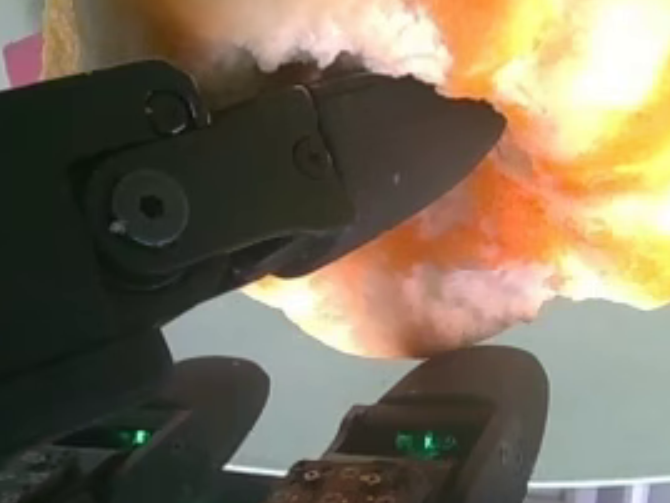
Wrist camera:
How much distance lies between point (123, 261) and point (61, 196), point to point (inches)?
0.3

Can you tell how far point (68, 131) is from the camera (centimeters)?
8.0

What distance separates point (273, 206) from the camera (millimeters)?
88

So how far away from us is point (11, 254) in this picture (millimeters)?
76

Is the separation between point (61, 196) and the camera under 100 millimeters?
Yes.

